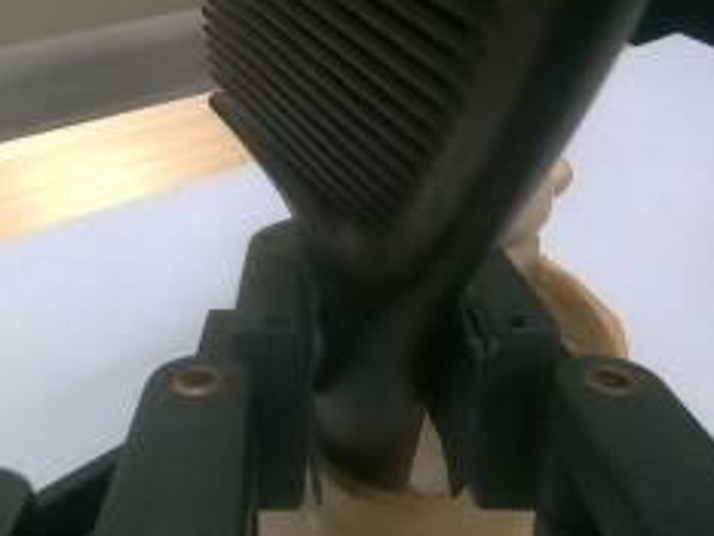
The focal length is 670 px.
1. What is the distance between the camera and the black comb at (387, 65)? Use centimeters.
6.7 centimeters
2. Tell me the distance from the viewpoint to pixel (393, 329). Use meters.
0.084 meters
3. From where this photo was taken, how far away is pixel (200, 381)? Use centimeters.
7.2 centimeters
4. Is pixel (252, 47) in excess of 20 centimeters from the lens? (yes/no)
no
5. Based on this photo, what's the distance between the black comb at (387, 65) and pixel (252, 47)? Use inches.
1.1 inches
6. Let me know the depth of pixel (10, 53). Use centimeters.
149.6 centimeters
